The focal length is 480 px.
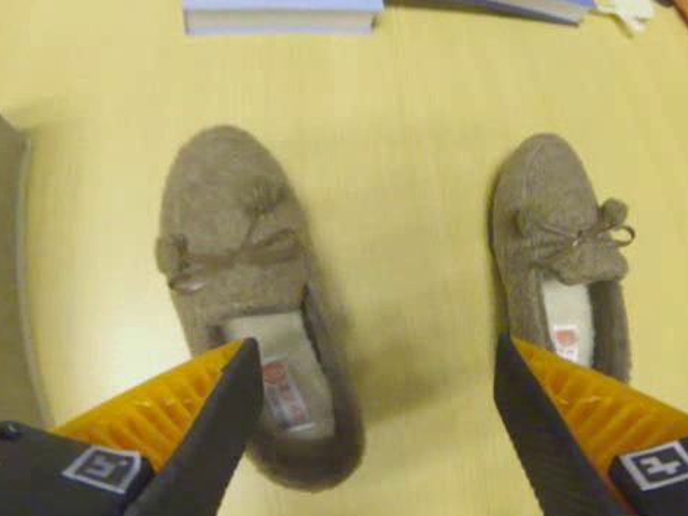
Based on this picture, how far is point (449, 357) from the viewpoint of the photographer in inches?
11.89

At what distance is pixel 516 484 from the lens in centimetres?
27.6

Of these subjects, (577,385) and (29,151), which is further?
(29,151)

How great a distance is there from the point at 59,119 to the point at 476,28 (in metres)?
0.38

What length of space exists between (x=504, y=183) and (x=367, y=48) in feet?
0.57

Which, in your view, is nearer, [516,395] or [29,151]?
[516,395]

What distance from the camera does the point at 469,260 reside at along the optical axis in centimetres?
32.5

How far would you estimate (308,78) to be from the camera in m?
0.34

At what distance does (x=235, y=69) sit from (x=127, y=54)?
9.1 cm

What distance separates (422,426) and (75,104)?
0.35 metres

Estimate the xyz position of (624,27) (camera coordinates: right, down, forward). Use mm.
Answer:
(343, -311, 446)

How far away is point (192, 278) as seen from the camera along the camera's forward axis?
0.22 m

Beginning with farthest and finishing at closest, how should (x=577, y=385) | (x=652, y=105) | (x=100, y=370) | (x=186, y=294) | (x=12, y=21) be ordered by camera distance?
(x=652, y=105) → (x=12, y=21) → (x=100, y=370) → (x=186, y=294) → (x=577, y=385)

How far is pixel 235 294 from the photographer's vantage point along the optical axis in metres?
0.22

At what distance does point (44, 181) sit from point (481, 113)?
13.41 inches

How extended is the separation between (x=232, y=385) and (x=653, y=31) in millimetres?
654

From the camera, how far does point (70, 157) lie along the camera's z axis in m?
0.29

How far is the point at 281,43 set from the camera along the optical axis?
344mm

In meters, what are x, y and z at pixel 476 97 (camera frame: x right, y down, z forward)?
(0.110, -0.151, 0.366)

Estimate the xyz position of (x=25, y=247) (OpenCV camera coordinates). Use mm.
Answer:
(-211, 4, 268)

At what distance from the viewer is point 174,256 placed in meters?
0.22

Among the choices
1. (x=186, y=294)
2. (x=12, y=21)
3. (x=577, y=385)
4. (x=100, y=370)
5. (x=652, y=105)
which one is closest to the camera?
(x=577, y=385)

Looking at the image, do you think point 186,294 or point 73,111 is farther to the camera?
point 73,111
